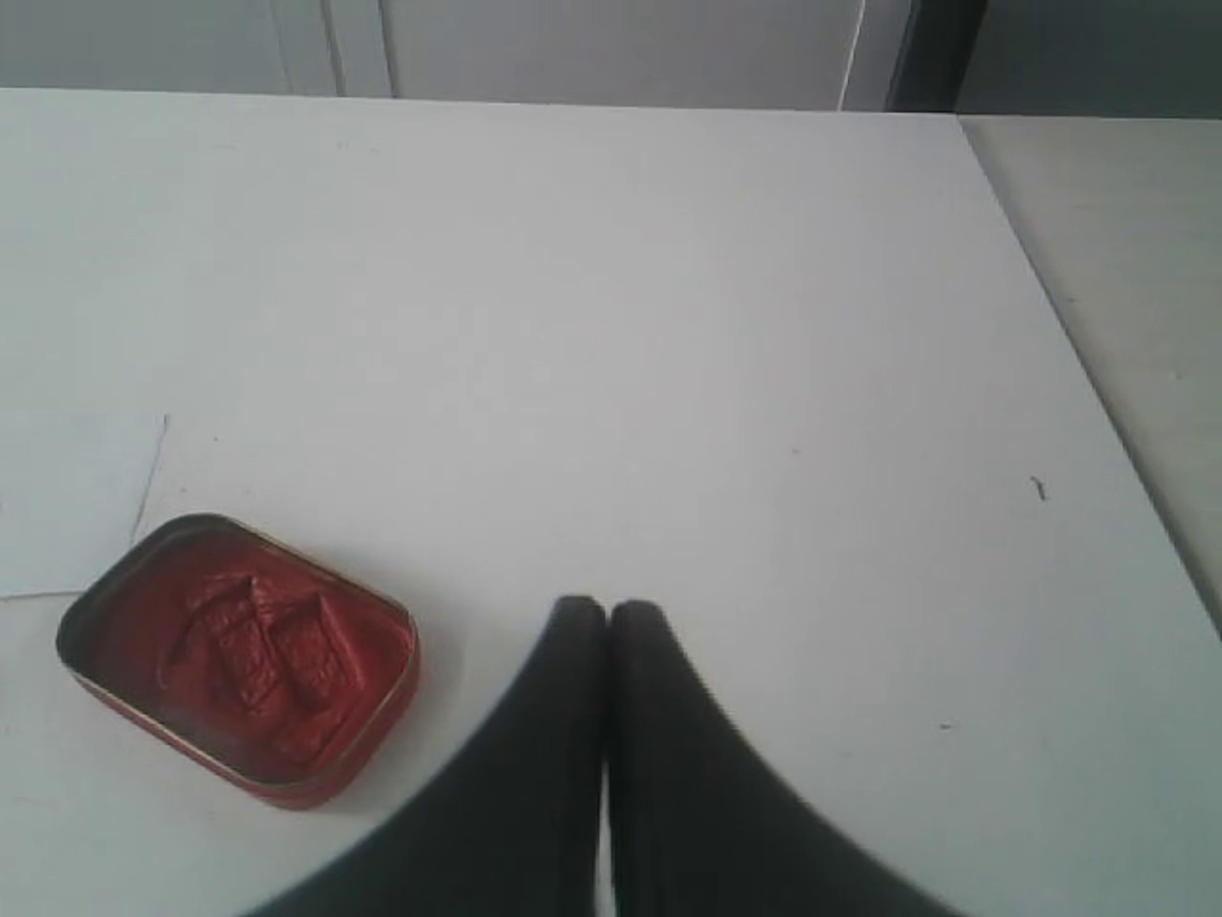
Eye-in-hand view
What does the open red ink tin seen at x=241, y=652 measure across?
3.4in.
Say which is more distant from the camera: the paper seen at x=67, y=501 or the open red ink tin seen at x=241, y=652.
The paper.
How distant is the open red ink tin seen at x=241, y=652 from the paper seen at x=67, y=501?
5.3in.
